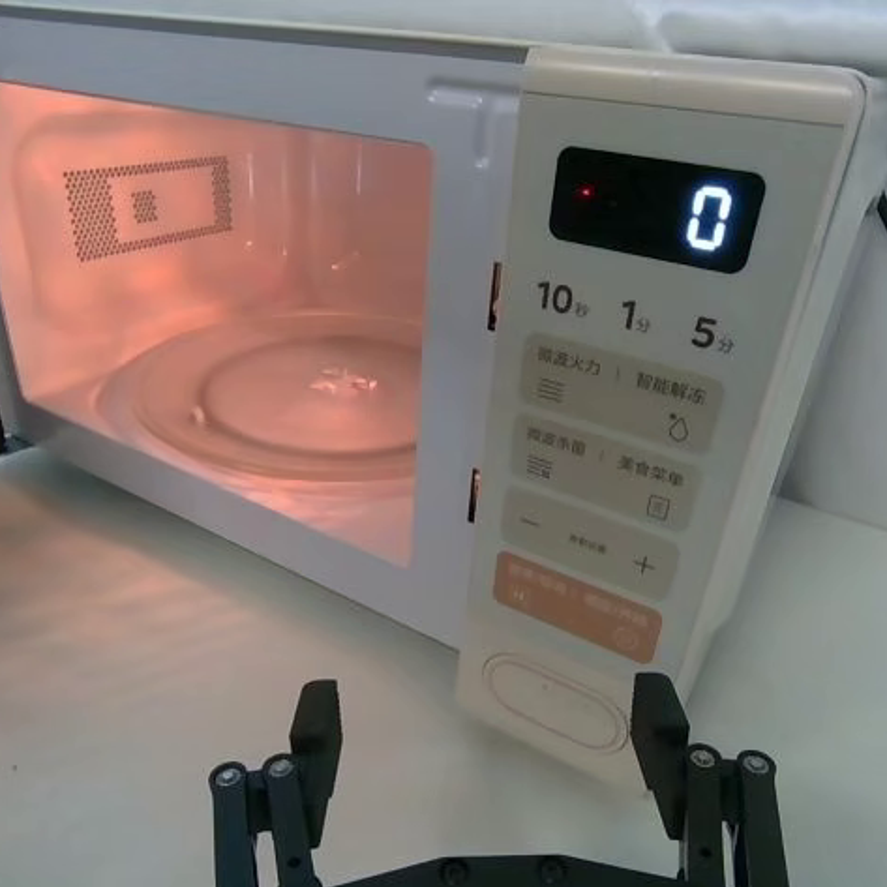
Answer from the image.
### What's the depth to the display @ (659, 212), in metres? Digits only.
0.186

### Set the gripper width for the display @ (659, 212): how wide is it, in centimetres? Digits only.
2.3

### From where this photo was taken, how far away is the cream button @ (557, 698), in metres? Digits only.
0.270

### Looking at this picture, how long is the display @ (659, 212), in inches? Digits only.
2.1

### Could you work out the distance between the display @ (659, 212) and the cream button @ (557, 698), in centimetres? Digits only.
17.2

